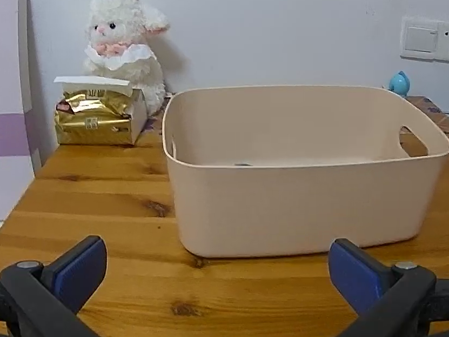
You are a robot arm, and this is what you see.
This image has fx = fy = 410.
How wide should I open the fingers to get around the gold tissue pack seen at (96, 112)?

10.7 centimeters.

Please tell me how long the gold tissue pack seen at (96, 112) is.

15.3 centimeters.

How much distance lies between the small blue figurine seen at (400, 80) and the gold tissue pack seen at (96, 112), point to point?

58.3 centimeters.

